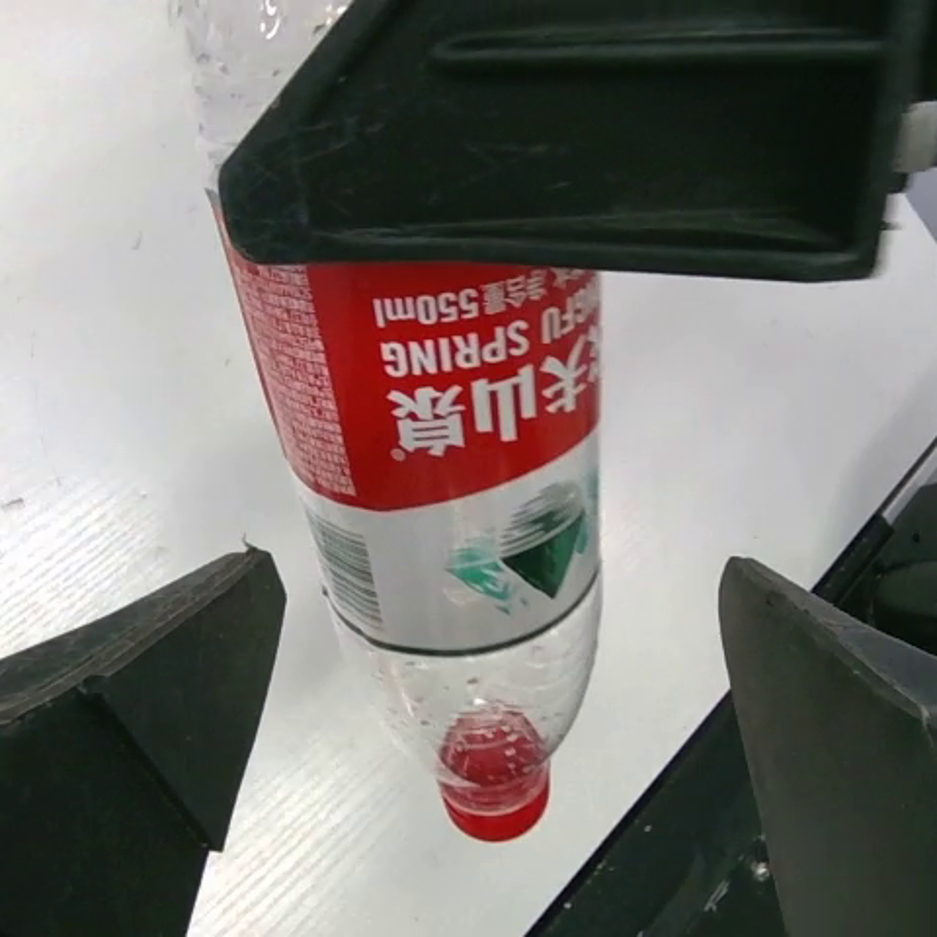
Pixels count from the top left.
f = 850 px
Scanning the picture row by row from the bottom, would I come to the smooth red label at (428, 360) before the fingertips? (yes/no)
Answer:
No.
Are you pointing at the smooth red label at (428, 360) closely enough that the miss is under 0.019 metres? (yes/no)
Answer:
No.
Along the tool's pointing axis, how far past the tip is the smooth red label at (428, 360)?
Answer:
0.5 inches ahead.
